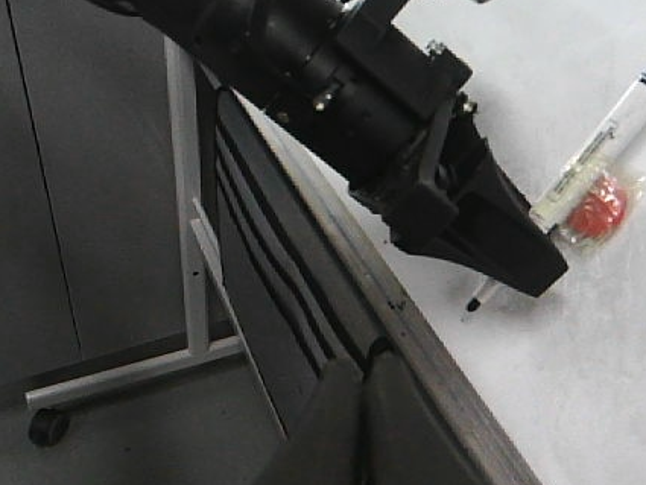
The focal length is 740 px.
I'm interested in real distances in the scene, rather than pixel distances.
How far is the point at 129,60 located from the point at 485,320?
2.513ft

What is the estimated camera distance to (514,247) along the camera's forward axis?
30.4 centimetres

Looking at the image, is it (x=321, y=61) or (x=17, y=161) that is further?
(x=17, y=161)

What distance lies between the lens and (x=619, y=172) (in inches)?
13.33

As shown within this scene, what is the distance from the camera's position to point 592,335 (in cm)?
32.3

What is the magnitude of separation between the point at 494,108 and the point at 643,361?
0.163 m

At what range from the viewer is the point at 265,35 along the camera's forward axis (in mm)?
278

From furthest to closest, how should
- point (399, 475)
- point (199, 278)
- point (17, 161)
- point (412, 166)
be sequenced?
point (199, 278) > point (17, 161) > point (412, 166) > point (399, 475)

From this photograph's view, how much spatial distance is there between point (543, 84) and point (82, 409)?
1.173 metres

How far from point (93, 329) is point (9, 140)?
0.387 metres

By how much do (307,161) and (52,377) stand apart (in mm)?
975

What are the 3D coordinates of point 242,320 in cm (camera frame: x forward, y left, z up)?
(93.4, 9.9, -9.5)

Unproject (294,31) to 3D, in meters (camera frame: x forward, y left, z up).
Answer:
(0.277, 0.011, 0.079)

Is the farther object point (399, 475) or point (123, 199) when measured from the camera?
point (123, 199)

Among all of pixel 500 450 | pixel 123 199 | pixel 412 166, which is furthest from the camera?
pixel 123 199

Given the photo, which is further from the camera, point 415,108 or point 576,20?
point 576,20

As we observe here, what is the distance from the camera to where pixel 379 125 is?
0.937 ft

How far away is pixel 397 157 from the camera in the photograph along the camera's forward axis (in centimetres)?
28.5

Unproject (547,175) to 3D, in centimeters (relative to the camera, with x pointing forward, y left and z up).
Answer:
(36.6, -11.3, 3.3)

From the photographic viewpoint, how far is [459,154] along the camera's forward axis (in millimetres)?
300

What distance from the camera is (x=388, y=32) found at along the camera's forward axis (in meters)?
0.286

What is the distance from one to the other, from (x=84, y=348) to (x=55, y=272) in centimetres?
17.6

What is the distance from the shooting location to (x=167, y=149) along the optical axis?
43.18 inches
